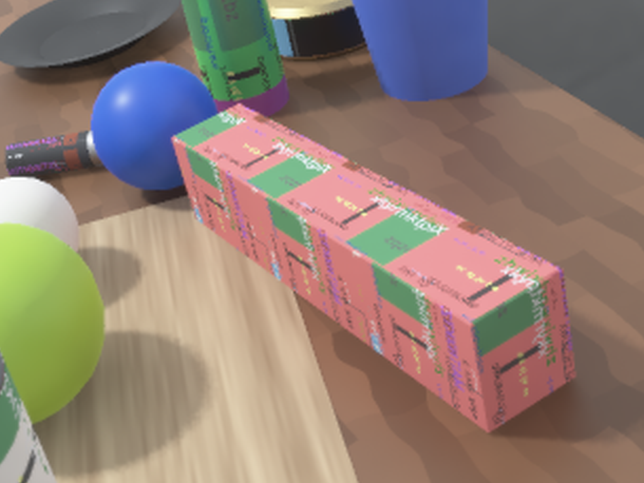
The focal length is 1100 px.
Where along the depth axis is the battery at (51, 155), counting from the camera (inches)? Answer in a sentence.
Answer:
The range from the camera to the battery at (51, 155) is 23.6 inches.
Tell me: pixel (87, 17) or pixel (370, 176), which is nearer the camera? Answer in a sentence.
Answer:
Of pixel (87, 17) and pixel (370, 176), the lower depth value goes to pixel (370, 176).
How far is pixel (391, 292) from me, looking through this camera (inches)? Answer in a sentence.
Answer:
Pixel (391, 292) is at a depth of 15.8 inches.
